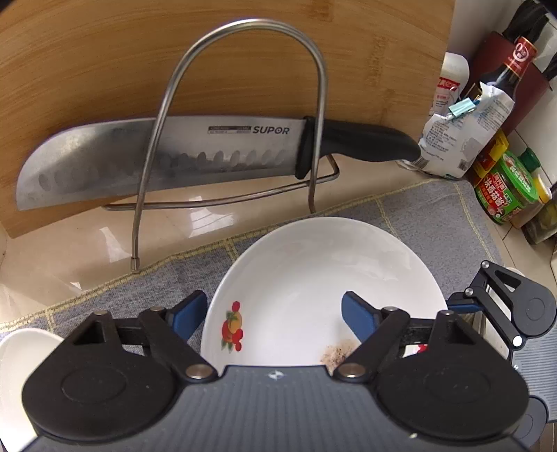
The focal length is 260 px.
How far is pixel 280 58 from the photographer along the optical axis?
11.5cm

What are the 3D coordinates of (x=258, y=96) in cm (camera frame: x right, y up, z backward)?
(-0.9, 7.2, -12.5)

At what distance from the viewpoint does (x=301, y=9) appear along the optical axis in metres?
0.099

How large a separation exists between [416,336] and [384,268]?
99 millimetres

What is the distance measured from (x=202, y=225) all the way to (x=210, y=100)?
0.320 ft

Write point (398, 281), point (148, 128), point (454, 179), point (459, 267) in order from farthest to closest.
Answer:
point (454, 179), point (459, 267), point (398, 281), point (148, 128)

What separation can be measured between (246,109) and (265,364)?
151 mm

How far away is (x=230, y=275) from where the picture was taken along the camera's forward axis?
144 millimetres

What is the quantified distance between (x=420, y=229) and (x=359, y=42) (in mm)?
188

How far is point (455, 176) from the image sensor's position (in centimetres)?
27.8

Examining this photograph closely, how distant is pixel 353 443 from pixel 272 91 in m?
0.148

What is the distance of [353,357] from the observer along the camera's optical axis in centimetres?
6.6

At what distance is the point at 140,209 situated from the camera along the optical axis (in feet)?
0.452

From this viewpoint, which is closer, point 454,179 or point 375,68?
point 375,68

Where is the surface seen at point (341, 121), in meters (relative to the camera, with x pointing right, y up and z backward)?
(0.042, 0.070, -0.150)

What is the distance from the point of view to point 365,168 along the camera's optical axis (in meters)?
0.263

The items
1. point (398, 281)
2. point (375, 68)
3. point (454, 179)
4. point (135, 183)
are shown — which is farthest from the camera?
point (454, 179)

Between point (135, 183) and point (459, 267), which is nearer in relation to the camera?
point (135, 183)

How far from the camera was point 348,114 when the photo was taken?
0.164 metres

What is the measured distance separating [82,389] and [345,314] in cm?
12.7

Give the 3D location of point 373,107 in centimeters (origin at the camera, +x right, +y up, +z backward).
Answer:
(7.3, 9.3, -17.0)

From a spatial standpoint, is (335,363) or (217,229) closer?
(335,363)

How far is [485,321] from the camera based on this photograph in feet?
0.550
